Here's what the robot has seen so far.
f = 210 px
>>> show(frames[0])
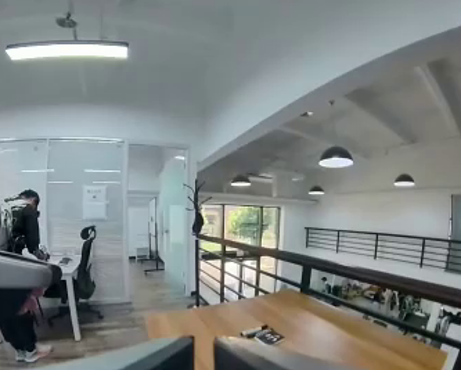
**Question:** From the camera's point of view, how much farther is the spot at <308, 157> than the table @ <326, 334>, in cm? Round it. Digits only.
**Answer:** 606

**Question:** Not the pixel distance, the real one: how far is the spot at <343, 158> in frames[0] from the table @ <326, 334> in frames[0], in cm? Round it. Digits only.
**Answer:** 278

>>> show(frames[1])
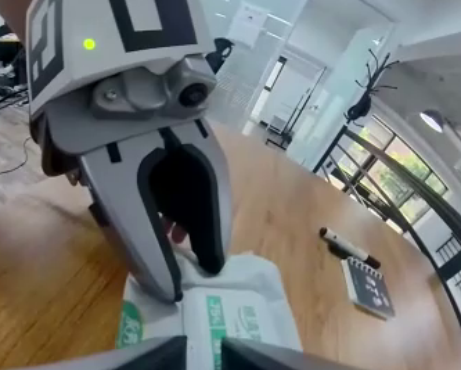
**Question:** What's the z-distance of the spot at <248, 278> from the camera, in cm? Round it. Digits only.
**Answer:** 15

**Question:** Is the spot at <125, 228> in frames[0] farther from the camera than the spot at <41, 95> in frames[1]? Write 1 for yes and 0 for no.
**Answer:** 1

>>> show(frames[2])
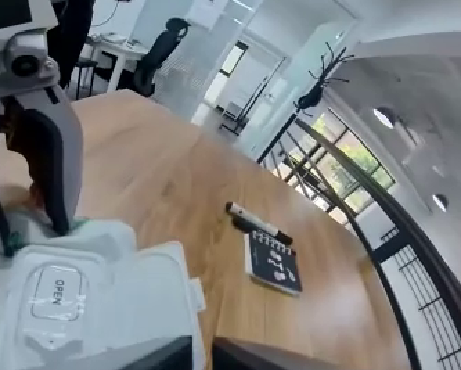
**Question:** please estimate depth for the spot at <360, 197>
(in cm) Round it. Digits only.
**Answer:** 648

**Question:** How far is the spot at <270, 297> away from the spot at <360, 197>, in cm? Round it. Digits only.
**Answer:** 753

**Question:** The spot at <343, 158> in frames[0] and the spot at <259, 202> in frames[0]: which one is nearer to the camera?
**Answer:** spot at <343, 158> in frames[0]

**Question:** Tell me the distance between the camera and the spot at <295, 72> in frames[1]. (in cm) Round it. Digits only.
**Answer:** 452

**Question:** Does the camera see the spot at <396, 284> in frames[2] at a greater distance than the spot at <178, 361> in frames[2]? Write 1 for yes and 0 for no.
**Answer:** 1

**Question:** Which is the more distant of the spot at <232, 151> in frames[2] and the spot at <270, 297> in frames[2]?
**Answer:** spot at <232, 151> in frames[2]

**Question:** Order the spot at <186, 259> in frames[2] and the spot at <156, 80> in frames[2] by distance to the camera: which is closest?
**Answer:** spot at <186, 259> in frames[2]

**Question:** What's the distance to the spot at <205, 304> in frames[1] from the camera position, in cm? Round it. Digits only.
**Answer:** 12

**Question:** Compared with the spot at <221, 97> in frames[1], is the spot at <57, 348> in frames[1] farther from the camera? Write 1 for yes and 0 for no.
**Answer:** 0

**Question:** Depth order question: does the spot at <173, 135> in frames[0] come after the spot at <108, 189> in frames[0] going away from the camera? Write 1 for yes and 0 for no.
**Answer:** 1

